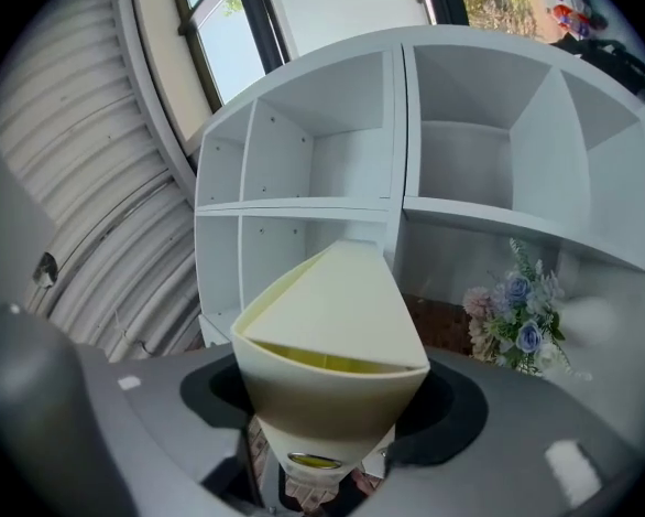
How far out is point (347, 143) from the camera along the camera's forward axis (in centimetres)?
42.6

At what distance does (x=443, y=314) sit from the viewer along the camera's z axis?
2.386ft

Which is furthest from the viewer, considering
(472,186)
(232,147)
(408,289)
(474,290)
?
(408,289)

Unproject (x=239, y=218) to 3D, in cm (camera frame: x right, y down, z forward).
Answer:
(-18.4, -8.7, 34.1)

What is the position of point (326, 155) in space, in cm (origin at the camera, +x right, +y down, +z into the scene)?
(1.0, -31.6, 46.5)

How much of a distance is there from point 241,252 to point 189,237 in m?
1.35

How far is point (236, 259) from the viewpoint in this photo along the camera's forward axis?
25.62 inches

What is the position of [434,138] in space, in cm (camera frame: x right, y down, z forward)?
(29.6, -32.4, 33.3)

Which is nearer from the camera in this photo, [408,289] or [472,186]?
[472,186]

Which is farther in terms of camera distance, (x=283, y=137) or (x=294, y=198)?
(x=283, y=137)

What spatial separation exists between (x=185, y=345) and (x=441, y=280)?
1.74 metres

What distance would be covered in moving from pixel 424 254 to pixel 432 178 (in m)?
0.37

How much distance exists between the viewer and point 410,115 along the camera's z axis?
15.2cm

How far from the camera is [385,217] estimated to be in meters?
0.19

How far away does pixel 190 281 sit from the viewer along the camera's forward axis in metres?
1.02

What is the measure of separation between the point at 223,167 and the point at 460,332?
49.70 inches

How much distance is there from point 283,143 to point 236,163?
293 mm

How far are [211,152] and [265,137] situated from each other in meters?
0.30

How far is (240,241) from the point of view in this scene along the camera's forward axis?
0.35m

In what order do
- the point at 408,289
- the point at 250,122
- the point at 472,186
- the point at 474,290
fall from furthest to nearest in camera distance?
the point at 408,289
the point at 472,186
the point at 250,122
the point at 474,290

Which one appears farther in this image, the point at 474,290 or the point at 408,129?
the point at 474,290

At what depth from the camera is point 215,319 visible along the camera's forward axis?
1.796 feet

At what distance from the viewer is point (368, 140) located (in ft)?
1.30
